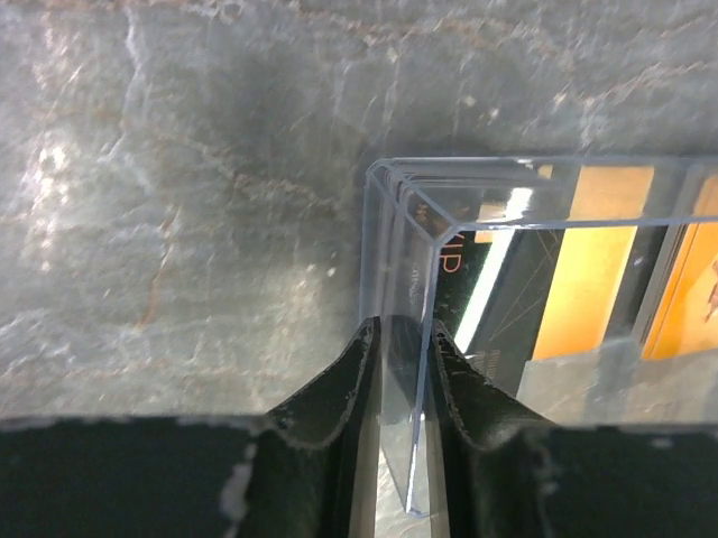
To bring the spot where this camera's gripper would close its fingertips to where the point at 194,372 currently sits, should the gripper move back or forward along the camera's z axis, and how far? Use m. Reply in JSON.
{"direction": "forward", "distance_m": 0.025}

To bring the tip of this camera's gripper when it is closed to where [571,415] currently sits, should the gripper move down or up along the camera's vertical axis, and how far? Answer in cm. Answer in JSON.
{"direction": "down", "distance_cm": 6.0}

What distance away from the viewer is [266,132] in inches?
5.71

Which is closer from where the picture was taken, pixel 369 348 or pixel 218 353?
pixel 369 348

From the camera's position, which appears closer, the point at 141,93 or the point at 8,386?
the point at 141,93

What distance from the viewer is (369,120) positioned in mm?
151

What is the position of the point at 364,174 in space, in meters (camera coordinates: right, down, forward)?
(0.002, -0.031, 0.158)

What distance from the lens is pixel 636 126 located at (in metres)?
0.179

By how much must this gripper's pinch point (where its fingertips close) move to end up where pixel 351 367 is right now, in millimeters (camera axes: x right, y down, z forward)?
(-15, 2, -45)

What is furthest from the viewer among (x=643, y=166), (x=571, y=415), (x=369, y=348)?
(x=571, y=415)

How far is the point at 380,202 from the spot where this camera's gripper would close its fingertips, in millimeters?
44

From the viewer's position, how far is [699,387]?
27.7 centimetres

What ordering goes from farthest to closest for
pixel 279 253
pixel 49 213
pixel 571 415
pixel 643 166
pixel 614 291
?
pixel 571 415 → pixel 614 291 → pixel 643 166 → pixel 279 253 → pixel 49 213

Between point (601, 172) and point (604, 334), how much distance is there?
8.9 cm

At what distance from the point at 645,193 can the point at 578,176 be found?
3.4 cm

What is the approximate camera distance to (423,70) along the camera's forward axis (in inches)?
5.85

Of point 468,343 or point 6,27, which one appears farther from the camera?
point 468,343

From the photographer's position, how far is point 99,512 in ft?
0.104

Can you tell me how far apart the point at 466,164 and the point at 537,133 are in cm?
3.0

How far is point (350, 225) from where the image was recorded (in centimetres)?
16.5

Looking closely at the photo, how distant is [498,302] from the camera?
0.185 metres

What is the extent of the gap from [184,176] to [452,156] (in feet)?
0.278

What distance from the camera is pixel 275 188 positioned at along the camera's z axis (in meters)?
0.153

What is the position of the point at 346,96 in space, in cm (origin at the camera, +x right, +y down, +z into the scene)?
(-0.4, -5.1, 14.6)

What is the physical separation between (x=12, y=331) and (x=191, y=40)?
9.8cm

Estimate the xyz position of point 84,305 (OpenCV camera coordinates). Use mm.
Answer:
(-81, 11, 153)

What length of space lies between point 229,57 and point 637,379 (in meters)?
0.252
